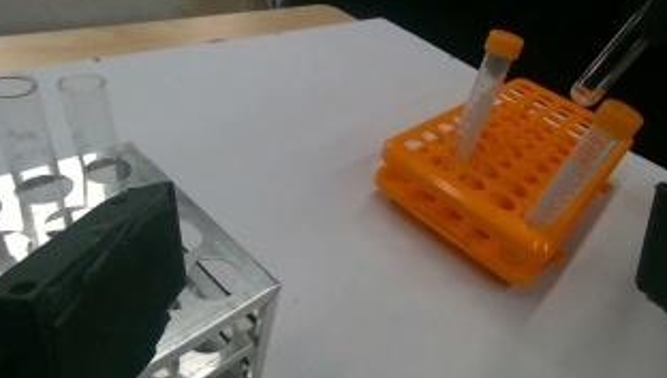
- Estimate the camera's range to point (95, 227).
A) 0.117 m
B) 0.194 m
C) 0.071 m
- C) 0.071 m
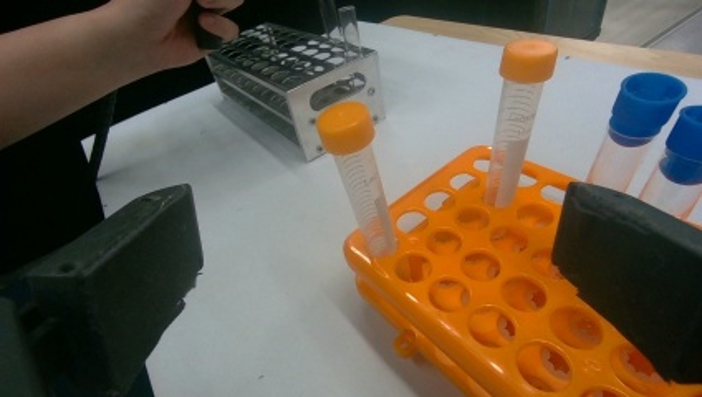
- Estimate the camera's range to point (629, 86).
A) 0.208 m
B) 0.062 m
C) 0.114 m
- C) 0.114 m
